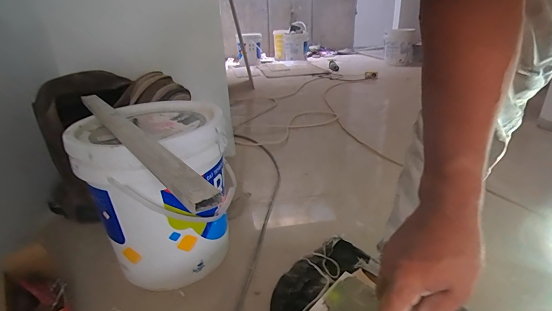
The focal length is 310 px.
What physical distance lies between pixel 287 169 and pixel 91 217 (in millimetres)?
635

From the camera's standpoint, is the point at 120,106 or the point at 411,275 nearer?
the point at 411,275

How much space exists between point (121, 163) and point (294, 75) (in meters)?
2.483

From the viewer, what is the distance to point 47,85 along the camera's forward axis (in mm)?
710

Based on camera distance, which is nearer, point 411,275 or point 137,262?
point 411,275

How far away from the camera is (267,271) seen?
0.700 meters

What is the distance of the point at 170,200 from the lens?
1.859 ft

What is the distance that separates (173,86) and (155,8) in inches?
9.29

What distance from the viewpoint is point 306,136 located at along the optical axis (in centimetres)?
150.0

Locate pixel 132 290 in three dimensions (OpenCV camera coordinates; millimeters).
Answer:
(-312, 293, 666)

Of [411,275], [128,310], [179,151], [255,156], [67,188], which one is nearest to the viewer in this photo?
[411,275]

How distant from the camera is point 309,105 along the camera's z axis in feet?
7.149

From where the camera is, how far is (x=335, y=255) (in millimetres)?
713

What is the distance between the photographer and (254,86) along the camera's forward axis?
2.551 m

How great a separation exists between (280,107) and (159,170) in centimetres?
171.9

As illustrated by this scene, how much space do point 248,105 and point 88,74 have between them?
135.9 cm

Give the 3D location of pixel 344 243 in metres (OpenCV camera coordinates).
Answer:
(0.160, 0.206, 0.718)

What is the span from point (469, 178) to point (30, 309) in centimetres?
73.1

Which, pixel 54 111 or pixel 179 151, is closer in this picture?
pixel 179 151

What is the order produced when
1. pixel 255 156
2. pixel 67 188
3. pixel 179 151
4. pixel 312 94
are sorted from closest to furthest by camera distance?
pixel 179 151, pixel 67 188, pixel 255 156, pixel 312 94

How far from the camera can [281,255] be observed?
74.8 cm

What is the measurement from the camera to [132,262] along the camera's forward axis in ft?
2.035

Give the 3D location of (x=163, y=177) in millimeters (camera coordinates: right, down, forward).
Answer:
(-134, 26, 367)
